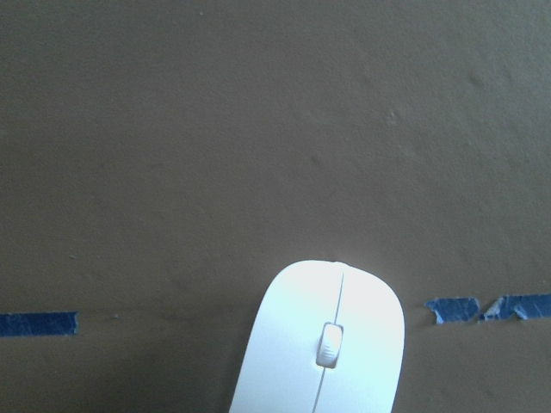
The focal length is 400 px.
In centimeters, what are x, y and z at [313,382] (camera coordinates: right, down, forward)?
(1.3, 6.2, 14.2)

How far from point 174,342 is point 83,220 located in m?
0.061

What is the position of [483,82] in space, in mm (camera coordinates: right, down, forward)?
(79, -48, 152)

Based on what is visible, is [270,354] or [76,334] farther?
[76,334]

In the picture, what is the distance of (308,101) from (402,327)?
92 mm

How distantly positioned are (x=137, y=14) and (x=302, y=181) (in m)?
0.089

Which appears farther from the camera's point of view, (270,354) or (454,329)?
(454,329)

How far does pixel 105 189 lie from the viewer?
0.518 ft

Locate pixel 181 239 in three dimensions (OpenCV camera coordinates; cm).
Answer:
(-3.8, 1.2, 16.0)

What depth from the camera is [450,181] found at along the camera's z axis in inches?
6.18

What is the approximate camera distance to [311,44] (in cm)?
15.1

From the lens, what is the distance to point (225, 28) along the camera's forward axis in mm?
151

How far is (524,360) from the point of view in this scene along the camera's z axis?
0.165m

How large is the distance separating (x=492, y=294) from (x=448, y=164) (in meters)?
0.056

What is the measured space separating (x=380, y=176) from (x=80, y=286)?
128mm

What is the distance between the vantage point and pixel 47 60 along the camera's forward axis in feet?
0.499

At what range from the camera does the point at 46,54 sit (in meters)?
0.152

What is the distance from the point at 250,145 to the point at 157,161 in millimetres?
37

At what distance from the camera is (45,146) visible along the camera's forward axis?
0.512 ft

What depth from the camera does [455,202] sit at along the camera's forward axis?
15.8 cm
